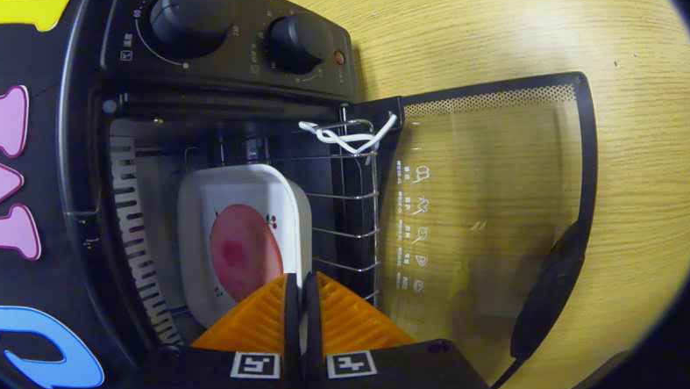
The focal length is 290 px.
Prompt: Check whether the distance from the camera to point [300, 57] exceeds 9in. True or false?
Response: False

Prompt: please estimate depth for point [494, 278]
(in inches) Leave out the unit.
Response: 7.1

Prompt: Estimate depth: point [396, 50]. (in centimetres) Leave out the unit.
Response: 18.6

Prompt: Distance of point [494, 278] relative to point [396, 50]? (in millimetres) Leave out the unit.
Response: 202

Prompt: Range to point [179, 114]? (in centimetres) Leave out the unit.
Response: 9.7

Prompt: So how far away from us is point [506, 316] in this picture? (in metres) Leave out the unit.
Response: 0.176

